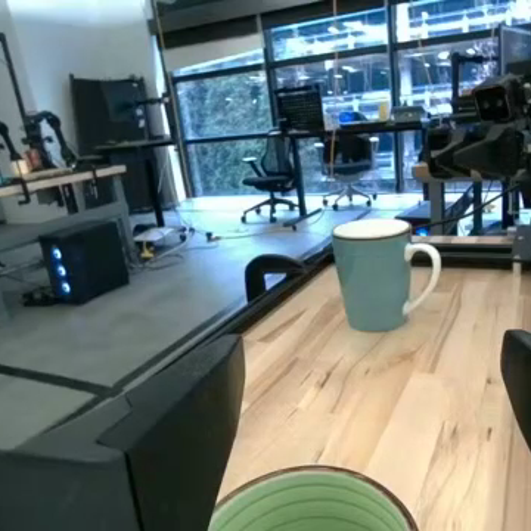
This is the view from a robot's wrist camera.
If the image is covered over from the bottom upward, is the green mug at (307, 499) hidden before the teal mug at (375, 251)?
=> yes
Gripper yanks the teal mug at (375, 251) sideways, camera view: which way does it go, right or left?
=> left
Moving straight from the camera at a steady speed, which of the green mug at (307, 499) or the teal mug at (375, 251) would be reached sooner?
=> the green mug
Scanning the photo from top to bottom, do you reach the teal mug at (375, 251) before the green mug at (307, 499)?
=> yes
Suppose someone nudged the teal mug at (375, 251) closer to the gripper. In the camera's view, would it shift left or right?
=> left
